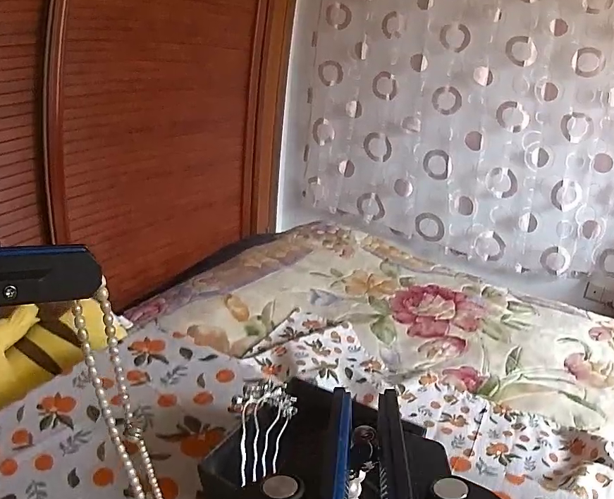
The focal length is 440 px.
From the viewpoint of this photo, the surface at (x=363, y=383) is 0.79 m away.
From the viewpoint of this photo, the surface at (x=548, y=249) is 1.86 m away.
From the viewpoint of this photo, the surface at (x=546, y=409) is 0.77 m away.
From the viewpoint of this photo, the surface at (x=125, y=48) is 0.89 m away.
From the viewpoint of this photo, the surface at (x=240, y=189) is 1.44 m away.
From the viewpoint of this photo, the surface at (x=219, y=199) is 1.35 m away.
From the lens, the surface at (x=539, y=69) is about 1.65 m away.
